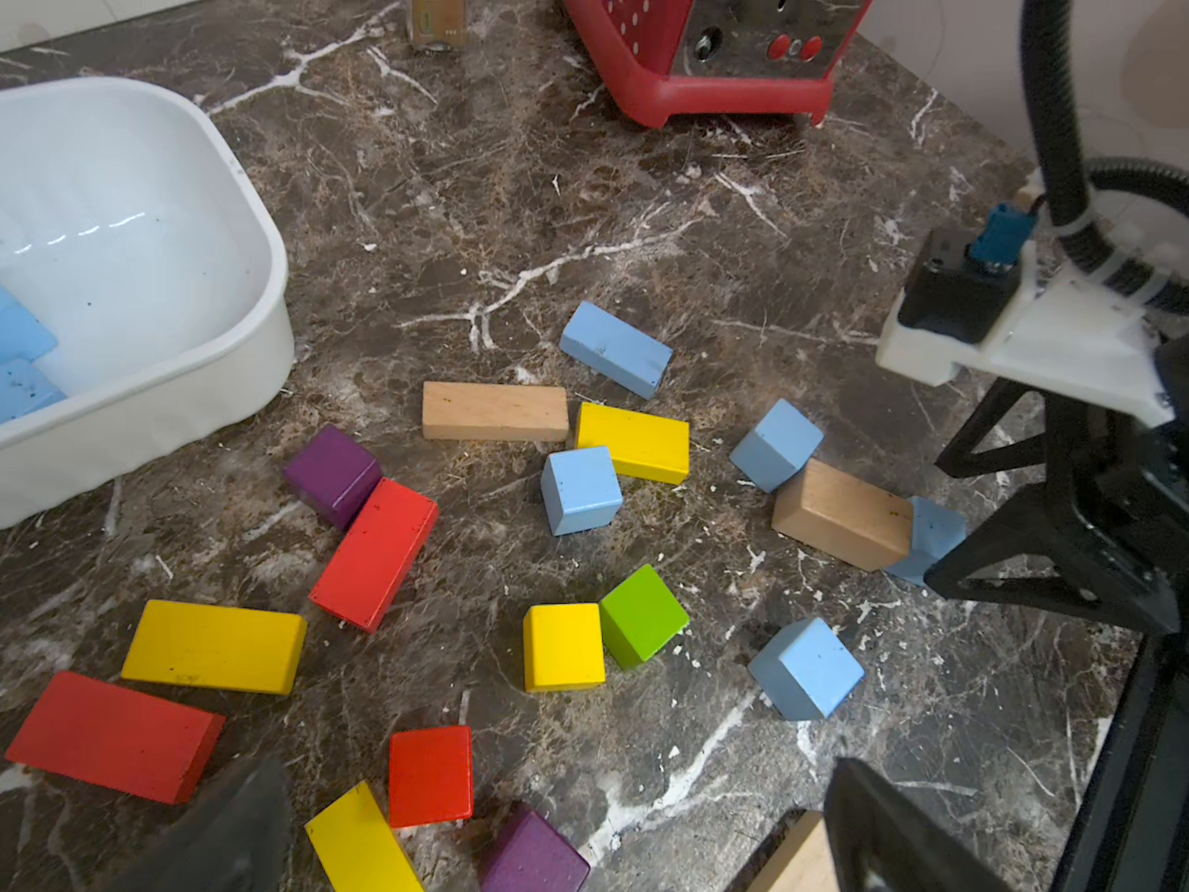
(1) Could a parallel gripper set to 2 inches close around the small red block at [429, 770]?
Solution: Yes.
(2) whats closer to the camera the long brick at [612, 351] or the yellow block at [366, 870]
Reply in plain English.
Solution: Comparing the long brick at [612, 351] with the yellow block at [366, 870], the nearer to the camera is the yellow block.
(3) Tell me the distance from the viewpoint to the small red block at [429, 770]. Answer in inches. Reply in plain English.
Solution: Measured from the camera, the small red block at [429, 770] is 8 inches away.
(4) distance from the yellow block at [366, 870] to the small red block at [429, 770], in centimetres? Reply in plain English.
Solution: Measured in 3D, the distance from the yellow block at [366, 870] to the small red block at [429, 770] is 4 centimetres.
